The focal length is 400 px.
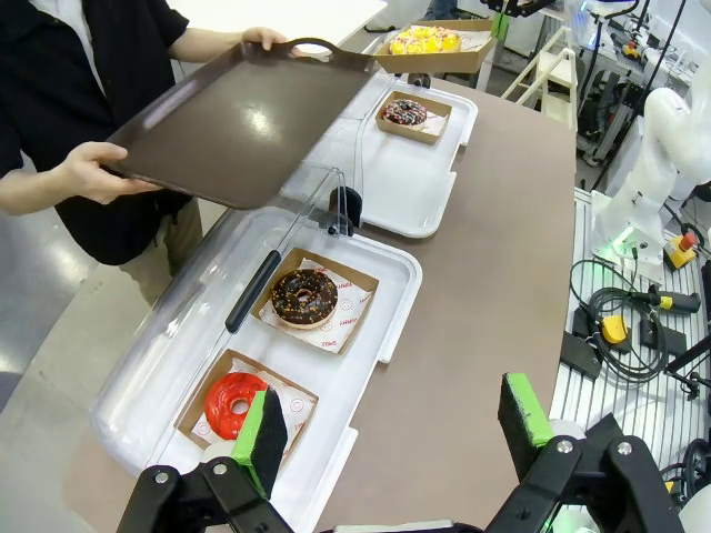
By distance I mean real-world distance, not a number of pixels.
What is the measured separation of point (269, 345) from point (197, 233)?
609 mm

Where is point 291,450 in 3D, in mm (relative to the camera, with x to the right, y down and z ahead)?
(-76, 221, 459)

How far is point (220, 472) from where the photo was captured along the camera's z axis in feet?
0.29

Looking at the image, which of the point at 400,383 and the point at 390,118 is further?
the point at 390,118

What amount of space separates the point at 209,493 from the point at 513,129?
964 mm

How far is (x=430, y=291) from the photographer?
2.012 feet

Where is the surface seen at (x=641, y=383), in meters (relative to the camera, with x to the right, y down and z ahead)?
(0.606, 0.236, 0.668)

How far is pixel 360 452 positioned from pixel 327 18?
1.34 m

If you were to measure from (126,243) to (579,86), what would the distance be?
7.688 ft

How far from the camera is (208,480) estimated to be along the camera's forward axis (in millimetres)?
86

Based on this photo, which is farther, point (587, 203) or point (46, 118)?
point (587, 203)

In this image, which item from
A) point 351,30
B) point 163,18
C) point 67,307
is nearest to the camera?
point 163,18

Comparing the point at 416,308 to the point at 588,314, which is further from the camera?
the point at 588,314

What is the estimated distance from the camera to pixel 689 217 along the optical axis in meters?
1.93

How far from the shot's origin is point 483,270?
2.096ft

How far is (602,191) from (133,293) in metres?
2.50

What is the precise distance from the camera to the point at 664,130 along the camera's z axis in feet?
1.99

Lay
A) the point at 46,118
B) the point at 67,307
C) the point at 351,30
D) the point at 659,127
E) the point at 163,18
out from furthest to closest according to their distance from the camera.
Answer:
the point at 67,307 → the point at 351,30 → the point at 659,127 → the point at 163,18 → the point at 46,118

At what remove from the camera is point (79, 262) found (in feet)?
5.43

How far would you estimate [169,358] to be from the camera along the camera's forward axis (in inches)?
20.49

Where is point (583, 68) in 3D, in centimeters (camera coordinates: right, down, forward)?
(127.0, -111.9, 175.9)

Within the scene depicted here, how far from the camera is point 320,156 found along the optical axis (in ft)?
1.80

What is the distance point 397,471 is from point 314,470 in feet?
0.34
